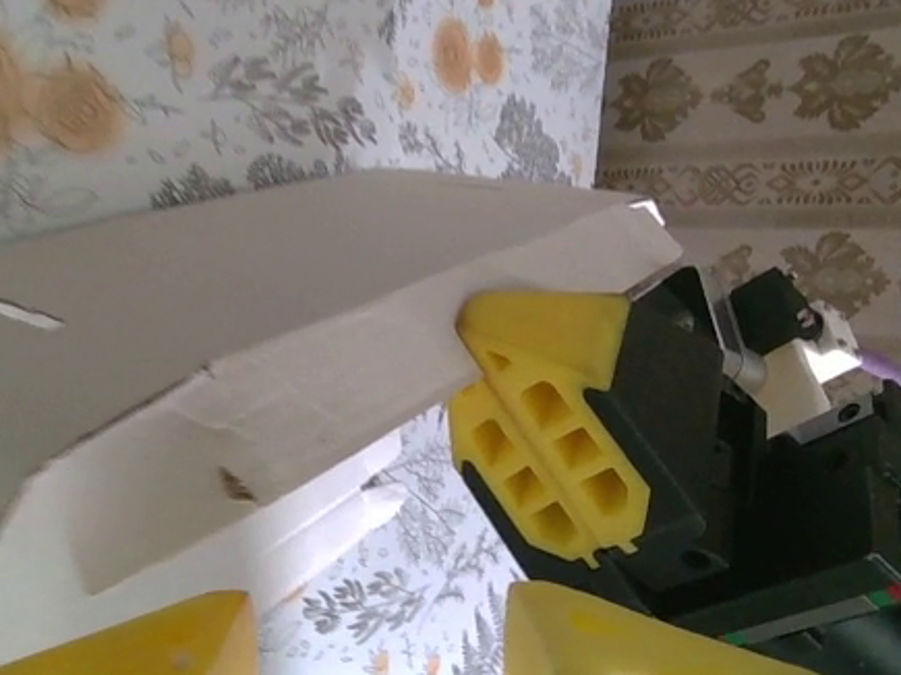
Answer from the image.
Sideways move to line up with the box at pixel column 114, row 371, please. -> Best guess: 4.8 cm left.
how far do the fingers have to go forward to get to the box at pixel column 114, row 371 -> 5.9 cm ahead.
